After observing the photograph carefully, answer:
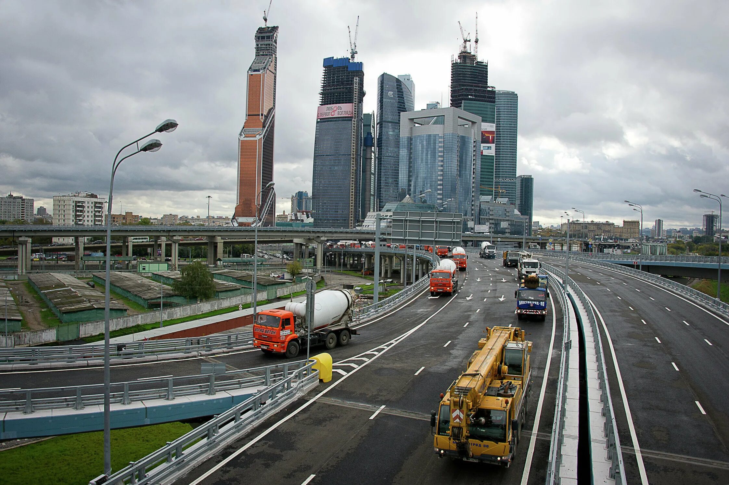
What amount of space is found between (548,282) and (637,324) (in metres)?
21.4

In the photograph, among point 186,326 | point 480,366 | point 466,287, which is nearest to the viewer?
point 480,366

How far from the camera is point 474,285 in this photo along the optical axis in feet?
187

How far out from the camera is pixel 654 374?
2272 centimetres

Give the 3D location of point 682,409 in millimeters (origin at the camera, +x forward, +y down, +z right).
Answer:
(18172, 6336, 12049)

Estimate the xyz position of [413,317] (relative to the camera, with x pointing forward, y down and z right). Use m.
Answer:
(38.16, 5.98, 3.90)

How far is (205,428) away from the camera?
46.7ft

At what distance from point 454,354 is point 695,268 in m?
60.8

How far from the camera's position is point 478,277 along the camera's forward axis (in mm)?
65562

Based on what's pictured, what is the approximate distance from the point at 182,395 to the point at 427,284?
40.2m

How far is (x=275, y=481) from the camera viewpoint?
12.4 m

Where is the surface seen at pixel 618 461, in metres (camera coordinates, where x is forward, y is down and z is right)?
(11.34, 5.17, 6.00)

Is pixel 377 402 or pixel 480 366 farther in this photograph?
pixel 377 402

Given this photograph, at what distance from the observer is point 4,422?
1531 cm

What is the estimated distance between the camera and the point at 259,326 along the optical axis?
2569cm

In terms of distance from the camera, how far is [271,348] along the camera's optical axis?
82.3 feet

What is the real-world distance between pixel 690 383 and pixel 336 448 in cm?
1693

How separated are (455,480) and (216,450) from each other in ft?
22.9

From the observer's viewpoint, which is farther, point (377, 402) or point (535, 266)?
point (535, 266)

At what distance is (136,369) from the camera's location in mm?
22750

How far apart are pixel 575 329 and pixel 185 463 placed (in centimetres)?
2396

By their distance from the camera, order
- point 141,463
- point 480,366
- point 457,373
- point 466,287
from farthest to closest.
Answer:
point 466,287
point 457,373
point 480,366
point 141,463

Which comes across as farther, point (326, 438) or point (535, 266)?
point (535, 266)
